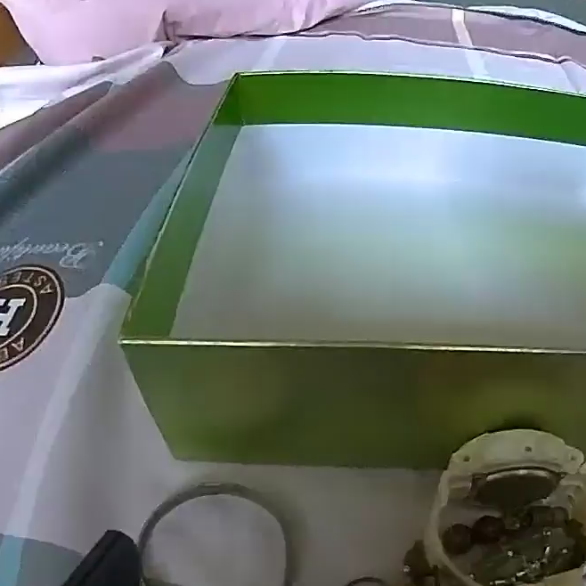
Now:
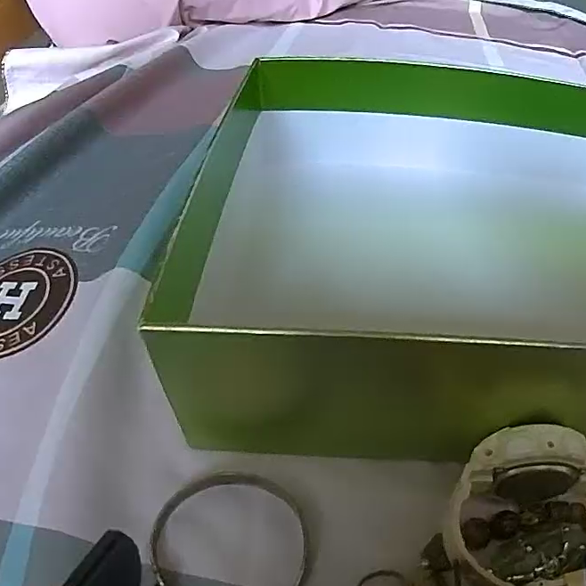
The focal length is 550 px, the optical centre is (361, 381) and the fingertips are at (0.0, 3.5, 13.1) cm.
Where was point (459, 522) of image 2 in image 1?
[438, 528]
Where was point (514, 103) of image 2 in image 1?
[497, 111]
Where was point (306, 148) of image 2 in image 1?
[290, 161]
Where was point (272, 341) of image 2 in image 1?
[252, 352]
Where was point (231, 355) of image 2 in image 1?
[212, 367]
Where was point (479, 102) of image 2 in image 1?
[462, 111]
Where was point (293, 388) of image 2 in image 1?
[275, 399]
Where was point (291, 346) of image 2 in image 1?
[272, 357]
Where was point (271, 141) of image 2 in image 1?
[254, 155]
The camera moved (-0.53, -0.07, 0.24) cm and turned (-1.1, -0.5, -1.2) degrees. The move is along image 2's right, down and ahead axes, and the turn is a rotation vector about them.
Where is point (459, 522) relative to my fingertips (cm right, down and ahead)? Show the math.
Match in image 1: (438, 528)
Lens distortion: too large to triangulate
Depth by eye ≈ 16.8 cm
Right of the camera ≈ 3.1 cm
Down from the camera ≈ 4.5 cm
From the fingertips = (right, down, depth) − fingertips = (3.1, 4.5, 16.8) − (0.0, 3.5, 13.1) = (3.1, 1.0, 3.7) cm
Between the fingers? no
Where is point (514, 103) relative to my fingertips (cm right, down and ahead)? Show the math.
Match in image 1: (497, 111)
Lens distortion: too large to triangulate
Depth by eye ≈ 27.9 cm
Right of the camera ≈ 8.8 cm
Down from the camera ≈ -16.0 cm
From the fingertips = (right, down, depth) − fingertips = (8.8, -16.0, 27.9) − (0.0, 3.5, 13.1) = (8.8, -19.5, 14.8) cm
Between the fingers? no
